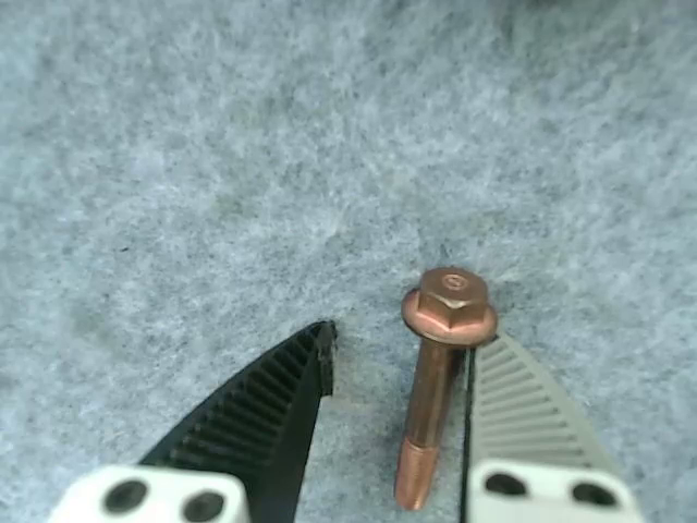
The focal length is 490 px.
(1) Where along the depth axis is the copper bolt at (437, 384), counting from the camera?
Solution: Approximately 12.0 cm.
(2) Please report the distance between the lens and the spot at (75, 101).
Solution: The depth is 11.2 cm.
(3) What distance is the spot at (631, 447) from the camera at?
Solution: Roughly 15.0 cm from the viewpoint.
